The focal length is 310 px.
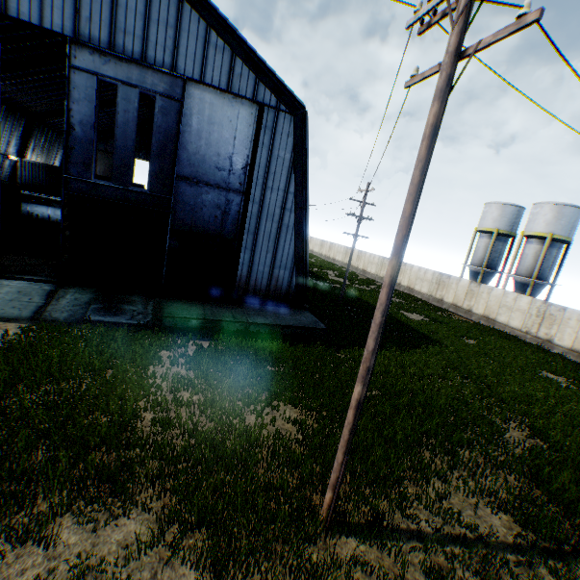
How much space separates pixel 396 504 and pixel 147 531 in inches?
197

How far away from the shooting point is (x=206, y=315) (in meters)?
14.7

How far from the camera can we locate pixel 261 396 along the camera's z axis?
10.1 meters

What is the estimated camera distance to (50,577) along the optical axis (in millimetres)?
4540

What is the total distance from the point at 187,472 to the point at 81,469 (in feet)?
6.40

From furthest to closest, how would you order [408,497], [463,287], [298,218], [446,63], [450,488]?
[463,287] → [298,218] → [450,488] → [408,497] → [446,63]

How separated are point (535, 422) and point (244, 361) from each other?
1155 cm

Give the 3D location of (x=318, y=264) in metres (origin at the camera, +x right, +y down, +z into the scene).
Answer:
(4.63, -3.99, 49.33)

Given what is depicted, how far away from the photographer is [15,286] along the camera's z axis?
1364 cm

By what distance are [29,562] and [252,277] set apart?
566 inches

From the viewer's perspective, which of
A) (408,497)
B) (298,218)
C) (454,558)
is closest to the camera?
(454,558)

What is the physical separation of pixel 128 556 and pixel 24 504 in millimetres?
2079

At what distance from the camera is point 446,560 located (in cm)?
594

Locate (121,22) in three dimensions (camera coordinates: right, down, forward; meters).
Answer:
(-7.23, -11.48, 13.39)

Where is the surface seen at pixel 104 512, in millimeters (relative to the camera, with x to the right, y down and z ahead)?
(-3376, 4043, 5602)

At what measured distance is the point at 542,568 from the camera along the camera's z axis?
6144mm

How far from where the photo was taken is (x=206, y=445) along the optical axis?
291 inches

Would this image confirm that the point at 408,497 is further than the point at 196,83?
No

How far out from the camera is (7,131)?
1283 inches

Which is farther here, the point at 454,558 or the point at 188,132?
the point at 188,132

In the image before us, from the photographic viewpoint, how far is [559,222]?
2954 centimetres

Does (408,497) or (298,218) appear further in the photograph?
(298,218)

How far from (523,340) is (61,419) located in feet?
98.7
